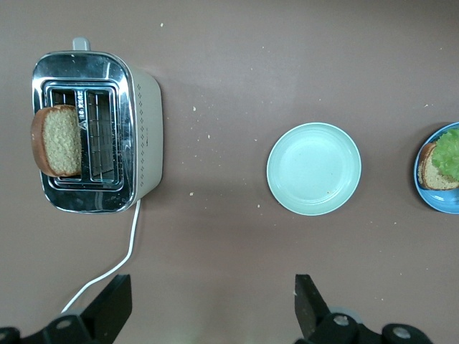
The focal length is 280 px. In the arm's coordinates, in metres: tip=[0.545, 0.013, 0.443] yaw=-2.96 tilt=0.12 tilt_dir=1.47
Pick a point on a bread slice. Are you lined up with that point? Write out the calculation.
Bread slice: at (56, 140)
Where the gripper would land: (233, 161)
Offset right in the picture ≈ -0.245 m
Offset up in the picture ≈ 0.068 m
Picture right, in the arm's axes = (cos(yaw), sin(yaw)) = (cos(-2.96), sin(-2.96)) = (-0.984, -0.181)
Picture up, in the arm's axes = (-sin(yaw), cos(yaw)) = (0.181, -0.984)
Move = offset right · picture right + offset up · picture up = -0.245 · (-0.984, -0.181) + 0.068 · (0.181, -0.984) = (0.253, -0.023) m
Target = tip + move = (0.545, 0.013) + (0.253, -0.023) = (0.798, -0.010) m
Distance to move = √(0.253² + (-0.023)²) = 0.254 m
Lined up (within 0.02 m)? 0.254 ≥ 0.02, so no
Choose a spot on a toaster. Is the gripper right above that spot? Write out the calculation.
Toaster: at (115, 97)
Where the gripper would land: (233, 161)
Offset right in the picture ≈ -0.165 m
Offset up in the picture ≈ 0.127 m
Picture right, in the arm's axes = (cos(yaw), sin(yaw)) = (cos(-2.96), sin(-2.96)) = (-0.984, -0.181)
Picture up, in the arm's axes = (-sin(yaw), cos(yaw)) = (0.181, -0.984)
Move = offset right · picture right + offset up · picture up = -0.165 · (-0.984, -0.181) + 0.127 · (0.181, -0.984) = (0.185, -0.095) m
Target = tip + move = (0.545, 0.013) + (0.185, -0.095) = (0.730, -0.082) m
Distance to move = √(0.185² + (-0.095)²) = 0.208 m
Lined up (within 0.02 m)? 0.208 ≥ 0.02, so no
